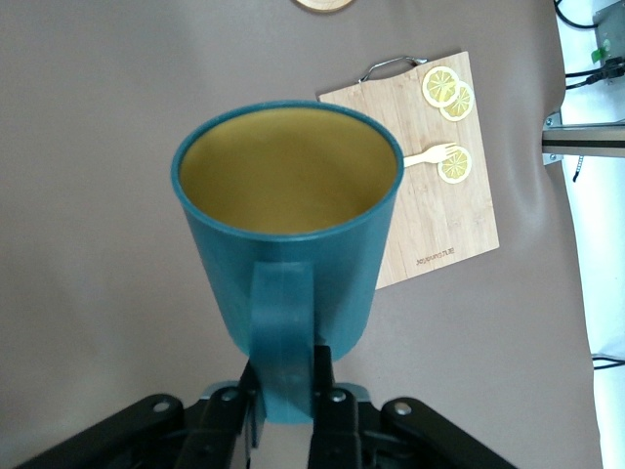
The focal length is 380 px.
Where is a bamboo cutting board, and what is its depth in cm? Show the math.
Pixel: (443, 225)
Edge pixels: (393, 77), (450, 263)
Span in pixels = sqrt((450 - 393)**2 + (263 - 77)**2) = 195 px
Physical span ~ 32.2 cm
Distance from the camera = focal length * physical span / span in pixels = 380 * 32.2 / 195 = 62.7 cm
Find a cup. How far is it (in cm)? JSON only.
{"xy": [285, 185], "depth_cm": 17.8}
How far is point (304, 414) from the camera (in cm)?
12.9
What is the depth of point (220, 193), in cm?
15.9
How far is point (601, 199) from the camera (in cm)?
69.4
